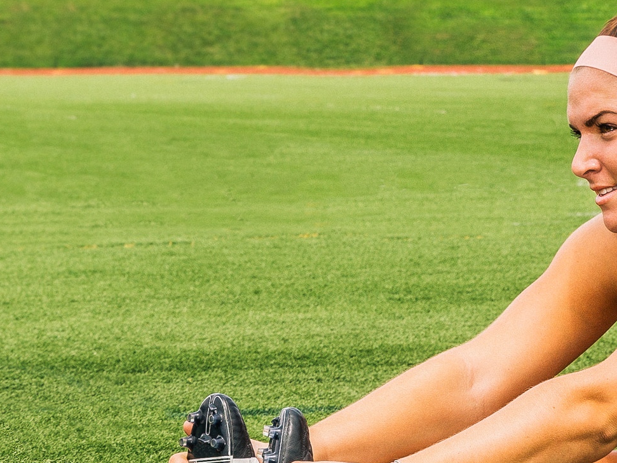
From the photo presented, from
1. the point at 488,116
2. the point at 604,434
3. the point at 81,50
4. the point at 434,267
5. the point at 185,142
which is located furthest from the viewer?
the point at 81,50

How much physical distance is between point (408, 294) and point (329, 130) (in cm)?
740

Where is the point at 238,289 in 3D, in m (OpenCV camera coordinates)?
(-0.31, 0.27, 6.39)

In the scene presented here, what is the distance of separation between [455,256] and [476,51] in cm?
2086

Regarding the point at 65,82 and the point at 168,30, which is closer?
the point at 65,82

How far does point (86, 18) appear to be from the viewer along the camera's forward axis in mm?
28979

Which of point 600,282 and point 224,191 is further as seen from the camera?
point 224,191

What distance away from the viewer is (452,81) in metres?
21.1

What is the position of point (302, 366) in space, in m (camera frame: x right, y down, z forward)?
(-0.02, 0.48, 4.94)

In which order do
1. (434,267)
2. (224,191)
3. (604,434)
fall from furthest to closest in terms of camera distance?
(224,191) > (434,267) > (604,434)

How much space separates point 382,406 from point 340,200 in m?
6.33

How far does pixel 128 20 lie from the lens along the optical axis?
94.8ft

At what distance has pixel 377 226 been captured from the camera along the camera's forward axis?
8069 millimetres

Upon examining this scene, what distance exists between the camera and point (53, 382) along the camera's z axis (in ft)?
15.8

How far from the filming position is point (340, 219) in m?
8.40

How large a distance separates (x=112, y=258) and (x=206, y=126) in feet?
22.0

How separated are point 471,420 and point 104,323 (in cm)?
296

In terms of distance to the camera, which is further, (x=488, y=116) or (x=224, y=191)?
(x=488, y=116)

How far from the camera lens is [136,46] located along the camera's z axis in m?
27.9

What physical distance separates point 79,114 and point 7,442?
1123 centimetres

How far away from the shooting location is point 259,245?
7596 mm

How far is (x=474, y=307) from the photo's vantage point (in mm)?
5792

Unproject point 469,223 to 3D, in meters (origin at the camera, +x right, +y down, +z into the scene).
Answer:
(0.94, -0.05, 8.09)
